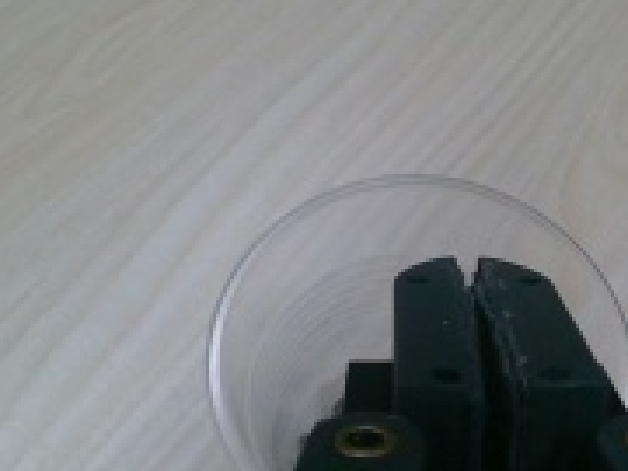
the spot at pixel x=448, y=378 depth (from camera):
3.3 in.
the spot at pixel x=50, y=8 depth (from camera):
12.4 in.
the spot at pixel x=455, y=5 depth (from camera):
12.2 in.
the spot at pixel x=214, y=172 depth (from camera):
10.5 in.
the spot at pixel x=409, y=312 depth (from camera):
3.9 in.
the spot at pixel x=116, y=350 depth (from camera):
9.1 in.
